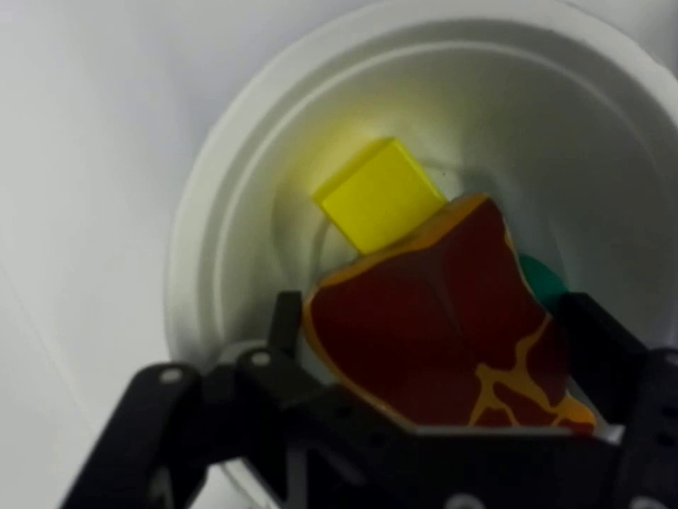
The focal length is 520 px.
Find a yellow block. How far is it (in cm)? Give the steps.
Location: (380, 196)
Opposite edges: (339, 229), (420, 166)
Size in the image = √((420 − 339)² + (229 − 166)²) = 103 px
Physical size ≈ 3.3 cm
Depth = focal length × physical size / size in the image = 520 × 3.3 / 103 = 16.7 cm
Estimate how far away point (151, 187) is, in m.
0.18
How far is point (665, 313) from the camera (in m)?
0.17
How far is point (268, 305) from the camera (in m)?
0.17
